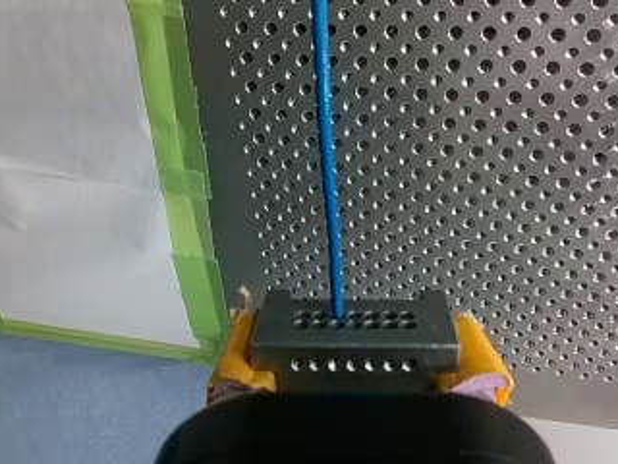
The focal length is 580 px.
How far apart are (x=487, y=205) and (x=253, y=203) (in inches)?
7.33

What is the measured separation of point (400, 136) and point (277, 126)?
91 millimetres

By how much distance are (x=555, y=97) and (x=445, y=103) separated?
0.069 meters

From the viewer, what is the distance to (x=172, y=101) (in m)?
0.445

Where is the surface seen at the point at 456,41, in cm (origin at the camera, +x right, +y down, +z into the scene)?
(9.2, -11.9, 36.3)

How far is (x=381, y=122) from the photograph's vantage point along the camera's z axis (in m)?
0.408

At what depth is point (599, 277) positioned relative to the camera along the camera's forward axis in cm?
43.8

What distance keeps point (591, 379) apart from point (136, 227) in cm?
42.8

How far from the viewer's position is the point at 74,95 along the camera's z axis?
0.475 metres

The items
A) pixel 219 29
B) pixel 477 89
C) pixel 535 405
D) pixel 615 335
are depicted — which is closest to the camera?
pixel 477 89

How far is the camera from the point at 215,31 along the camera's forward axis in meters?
0.403

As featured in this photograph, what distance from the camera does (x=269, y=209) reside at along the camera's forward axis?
0.481 metres

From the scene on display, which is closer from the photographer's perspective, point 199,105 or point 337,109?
point 337,109

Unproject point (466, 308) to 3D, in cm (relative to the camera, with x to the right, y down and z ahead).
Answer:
(13.4, 6.5, 48.6)

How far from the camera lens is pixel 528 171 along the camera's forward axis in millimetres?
400

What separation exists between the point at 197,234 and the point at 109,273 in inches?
4.95

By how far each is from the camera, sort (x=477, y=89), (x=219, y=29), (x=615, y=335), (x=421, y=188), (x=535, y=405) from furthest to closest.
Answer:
(x=535, y=405) → (x=615, y=335) → (x=421, y=188) → (x=219, y=29) → (x=477, y=89)

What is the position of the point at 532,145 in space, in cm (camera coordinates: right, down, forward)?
(15.1, -5.8, 38.8)

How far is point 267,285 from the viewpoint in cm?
53.3

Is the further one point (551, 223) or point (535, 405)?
point (535, 405)

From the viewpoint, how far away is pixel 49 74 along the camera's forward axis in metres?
0.471

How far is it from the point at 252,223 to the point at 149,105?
0.121m

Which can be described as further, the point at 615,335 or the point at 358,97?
the point at 615,335
